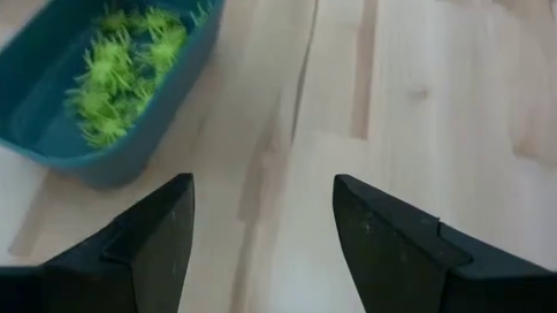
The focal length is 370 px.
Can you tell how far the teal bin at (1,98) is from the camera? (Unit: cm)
20.5 centimetres
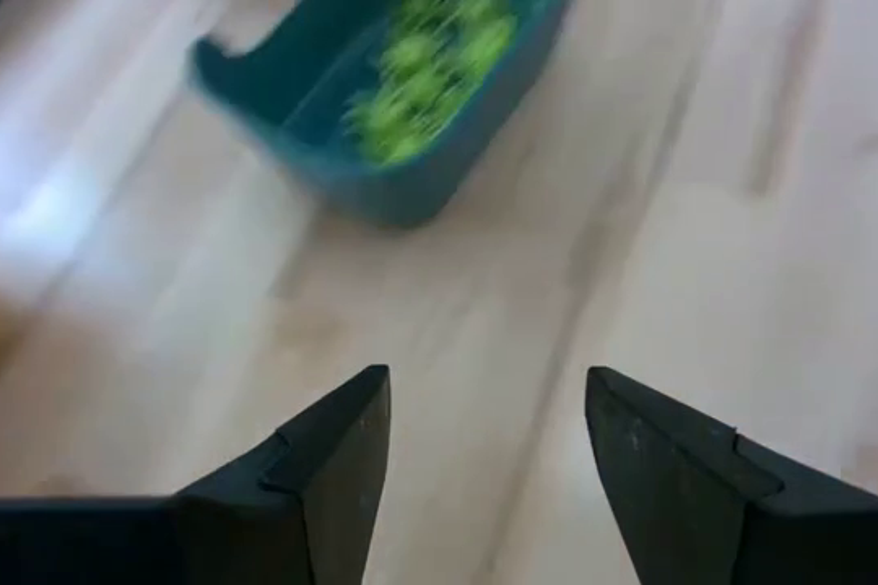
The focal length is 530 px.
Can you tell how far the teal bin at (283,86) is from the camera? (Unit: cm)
22.6 centimetres
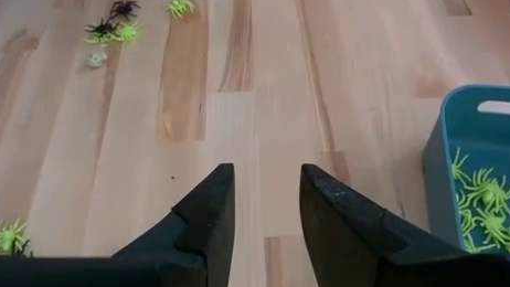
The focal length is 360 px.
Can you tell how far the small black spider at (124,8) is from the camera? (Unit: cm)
38.5 centimetres
